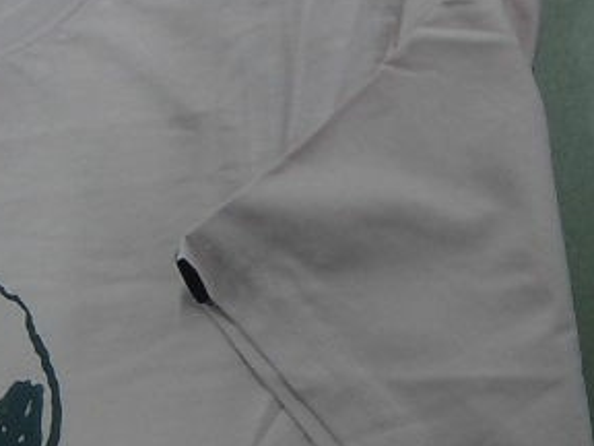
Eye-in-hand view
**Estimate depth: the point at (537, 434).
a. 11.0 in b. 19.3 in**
a. 11.0 in

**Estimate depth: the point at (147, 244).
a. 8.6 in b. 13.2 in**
b. 13.2 in

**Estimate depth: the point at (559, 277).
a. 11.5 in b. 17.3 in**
a. 11.5 in

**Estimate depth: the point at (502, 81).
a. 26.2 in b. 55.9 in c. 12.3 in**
c. 12.3 in

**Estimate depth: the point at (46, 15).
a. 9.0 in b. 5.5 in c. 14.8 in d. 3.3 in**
c. 14.8 in

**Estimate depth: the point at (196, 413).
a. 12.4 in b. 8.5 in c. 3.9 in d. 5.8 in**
a. 12.4 in

